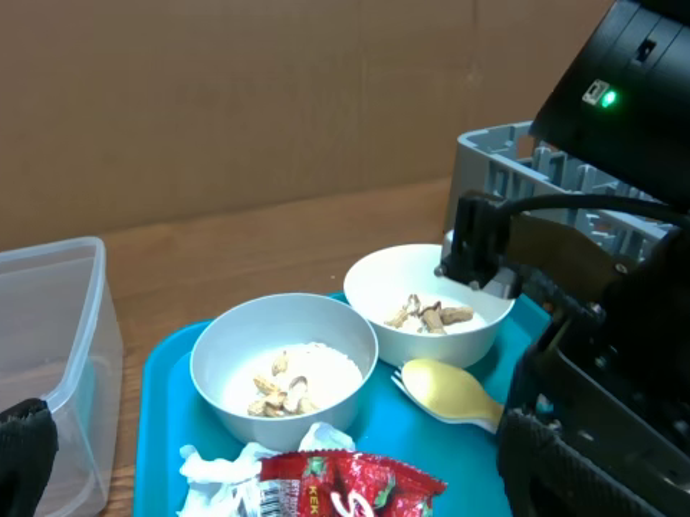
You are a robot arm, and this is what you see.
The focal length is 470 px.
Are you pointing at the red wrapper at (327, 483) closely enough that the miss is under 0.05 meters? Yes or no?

No.

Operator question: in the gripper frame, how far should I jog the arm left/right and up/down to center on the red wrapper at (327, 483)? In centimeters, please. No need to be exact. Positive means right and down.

(2, 10)

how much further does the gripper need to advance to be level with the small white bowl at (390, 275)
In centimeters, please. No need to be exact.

27

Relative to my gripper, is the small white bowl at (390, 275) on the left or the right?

right

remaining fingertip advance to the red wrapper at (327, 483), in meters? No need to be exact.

0.06

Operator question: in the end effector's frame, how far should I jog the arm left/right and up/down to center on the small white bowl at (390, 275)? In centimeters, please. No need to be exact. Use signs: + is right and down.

(9, 11)

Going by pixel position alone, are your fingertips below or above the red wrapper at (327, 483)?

Above.

